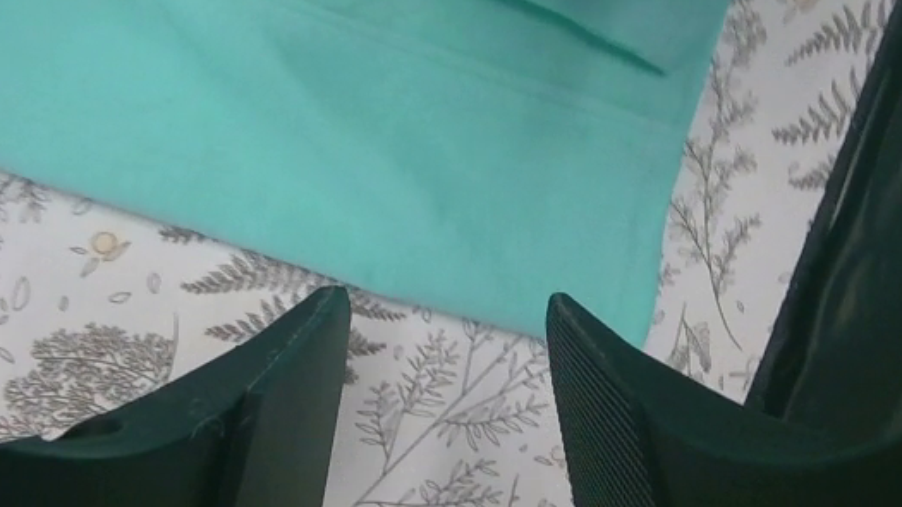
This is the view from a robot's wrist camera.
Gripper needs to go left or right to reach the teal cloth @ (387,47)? To reach the teal cloth @ (387,47), the hand has to go left.
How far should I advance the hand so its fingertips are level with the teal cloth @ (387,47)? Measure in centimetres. The fingertips would draw level with the teal cloth @ (387,47) after a forward move of 12.0 centimetres.
